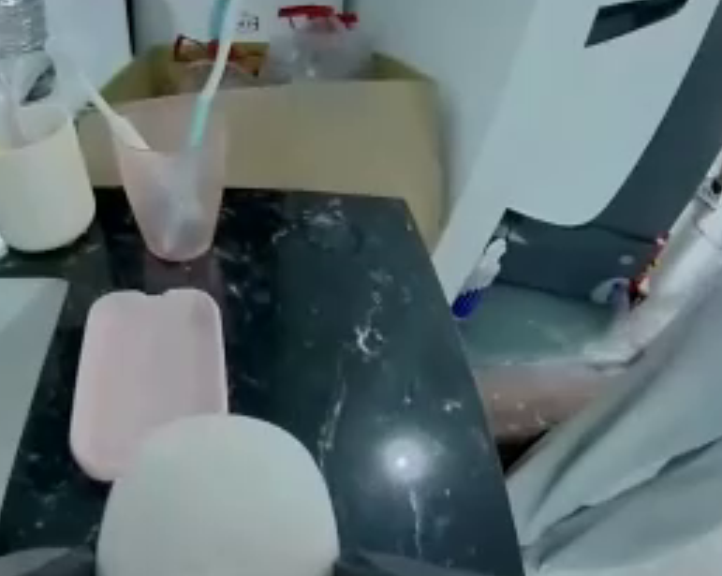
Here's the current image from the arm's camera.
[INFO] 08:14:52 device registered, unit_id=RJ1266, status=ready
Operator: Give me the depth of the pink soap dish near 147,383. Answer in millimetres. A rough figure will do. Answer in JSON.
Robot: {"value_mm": 218}
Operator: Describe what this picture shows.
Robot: A shallow pink dish, a translucent pink cup holding brushes and a cream-colored container sit on a dark, glossy counter, with a cardboard box behind it and grey fabric to the right.
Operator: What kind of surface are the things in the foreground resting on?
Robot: They are resting on a shiny black countertop with white marble-like marks.
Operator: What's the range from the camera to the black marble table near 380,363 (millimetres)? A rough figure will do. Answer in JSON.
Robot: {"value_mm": 287}
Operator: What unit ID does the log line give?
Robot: The unit ID is RJ1266.
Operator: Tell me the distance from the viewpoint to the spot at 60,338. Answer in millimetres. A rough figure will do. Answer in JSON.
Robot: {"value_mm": 230}
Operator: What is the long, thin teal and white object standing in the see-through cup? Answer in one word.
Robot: Toothbrush
